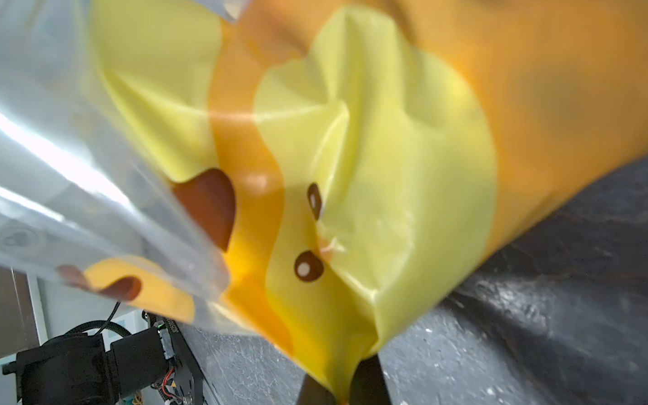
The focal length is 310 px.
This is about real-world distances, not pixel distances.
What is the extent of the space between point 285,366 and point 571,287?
17.1cm

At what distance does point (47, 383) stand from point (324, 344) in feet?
1.25

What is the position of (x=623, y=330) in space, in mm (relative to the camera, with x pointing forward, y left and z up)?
(71, -71, -28)

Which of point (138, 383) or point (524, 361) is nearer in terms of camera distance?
point (524, 361)

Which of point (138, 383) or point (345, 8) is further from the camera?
point (138, 383)

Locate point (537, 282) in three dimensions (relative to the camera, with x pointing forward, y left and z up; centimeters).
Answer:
(8.3, -5.9, -2.0)

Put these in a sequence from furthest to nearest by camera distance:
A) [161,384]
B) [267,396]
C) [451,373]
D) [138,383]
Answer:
[161,384]
[138,383]
[267,396]
[451,373]

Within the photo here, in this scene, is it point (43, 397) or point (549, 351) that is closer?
point (549, 351)

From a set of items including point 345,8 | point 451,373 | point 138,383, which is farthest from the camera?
point 138,383

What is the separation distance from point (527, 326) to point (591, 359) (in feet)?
0.05

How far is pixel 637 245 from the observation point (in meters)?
0.07

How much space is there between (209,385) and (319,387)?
0.33 metres

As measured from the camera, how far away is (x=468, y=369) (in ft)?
0.34

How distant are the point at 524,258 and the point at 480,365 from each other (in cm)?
3.8

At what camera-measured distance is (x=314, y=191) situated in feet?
0.24

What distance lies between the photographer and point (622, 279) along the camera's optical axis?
69 millimetres

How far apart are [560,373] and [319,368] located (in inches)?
2.59

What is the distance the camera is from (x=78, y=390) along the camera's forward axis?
325mm

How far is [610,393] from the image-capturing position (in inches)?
2.95

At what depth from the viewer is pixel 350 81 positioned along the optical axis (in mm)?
59

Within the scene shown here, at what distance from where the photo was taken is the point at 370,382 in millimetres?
76

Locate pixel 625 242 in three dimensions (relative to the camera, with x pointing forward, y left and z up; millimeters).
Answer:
(68, -69, -8)

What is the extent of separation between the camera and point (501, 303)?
0.09 m
